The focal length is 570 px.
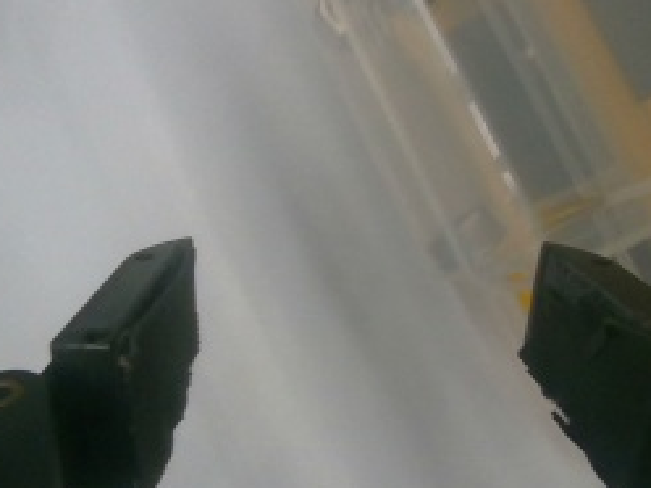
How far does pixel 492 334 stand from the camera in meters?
0.307

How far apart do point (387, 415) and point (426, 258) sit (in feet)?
0.279

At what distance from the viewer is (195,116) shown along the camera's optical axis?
0.985 feet

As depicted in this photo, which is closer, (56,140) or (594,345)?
(594,345)

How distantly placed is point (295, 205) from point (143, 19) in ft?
0.424

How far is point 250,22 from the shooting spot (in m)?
0.311

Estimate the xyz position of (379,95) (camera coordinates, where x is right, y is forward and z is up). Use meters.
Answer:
(0.029, 0.316, 0.081)

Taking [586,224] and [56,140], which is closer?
[586,224]

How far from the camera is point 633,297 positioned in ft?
0.259

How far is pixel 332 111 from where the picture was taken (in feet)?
1.020

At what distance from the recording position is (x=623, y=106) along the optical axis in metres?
0.203

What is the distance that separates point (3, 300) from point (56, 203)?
54 millimetres

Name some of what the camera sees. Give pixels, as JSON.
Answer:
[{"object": "clear drawer", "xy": [591, 106]}]

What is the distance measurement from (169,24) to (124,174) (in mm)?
85

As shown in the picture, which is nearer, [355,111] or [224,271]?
[224,271]

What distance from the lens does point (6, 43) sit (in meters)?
0.291

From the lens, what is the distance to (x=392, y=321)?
0.301 meters

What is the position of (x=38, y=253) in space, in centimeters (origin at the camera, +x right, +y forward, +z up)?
(-14.3, 27.9, -0.5)
